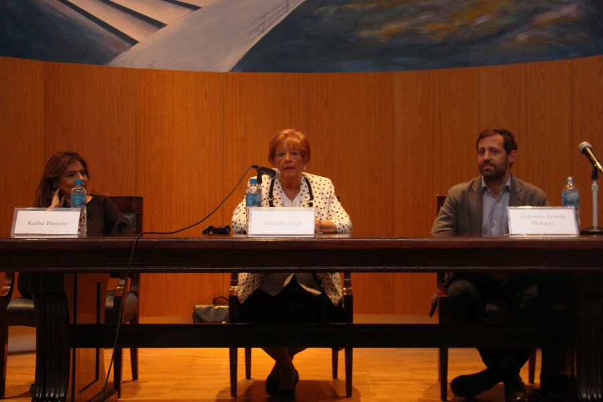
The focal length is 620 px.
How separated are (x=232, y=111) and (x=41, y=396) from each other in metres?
2.98

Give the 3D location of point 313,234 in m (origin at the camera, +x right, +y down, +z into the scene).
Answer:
(0.04, 0.11, 2.01)

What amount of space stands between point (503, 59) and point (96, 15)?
3476 millimetres

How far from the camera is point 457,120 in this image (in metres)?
4.68

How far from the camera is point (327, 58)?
5.38 metres

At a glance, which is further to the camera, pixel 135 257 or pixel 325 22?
pixel 325 22

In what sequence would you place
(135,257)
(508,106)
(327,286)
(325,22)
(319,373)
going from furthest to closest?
1. (325,22)
2. (508,106)
3. (319,373)
4. (327,286)
5. (135,257)

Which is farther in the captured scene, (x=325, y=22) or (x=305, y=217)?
(x=325, y=22)

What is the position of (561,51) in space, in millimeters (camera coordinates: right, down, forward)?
(2123, -1221, 5027)

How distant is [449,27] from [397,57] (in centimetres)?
50

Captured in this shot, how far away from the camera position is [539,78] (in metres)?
4.49

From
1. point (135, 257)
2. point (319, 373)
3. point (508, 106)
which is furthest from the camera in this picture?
point (508, 106)

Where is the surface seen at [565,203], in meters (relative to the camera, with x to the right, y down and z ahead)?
(1.13, 0.01, 2.63)

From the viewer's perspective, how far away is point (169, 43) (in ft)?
17.8

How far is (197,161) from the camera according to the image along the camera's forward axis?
15.9 feet

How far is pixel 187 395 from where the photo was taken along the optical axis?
3031 mm

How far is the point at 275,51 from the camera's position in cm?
544

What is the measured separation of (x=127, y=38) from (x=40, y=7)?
2.38 ft

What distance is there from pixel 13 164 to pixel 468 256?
11.8ft

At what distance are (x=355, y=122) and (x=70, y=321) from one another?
2957mm

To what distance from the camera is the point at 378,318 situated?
473 centimetres

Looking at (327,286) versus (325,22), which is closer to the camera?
(327,286)

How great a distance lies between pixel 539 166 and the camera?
14.7ft
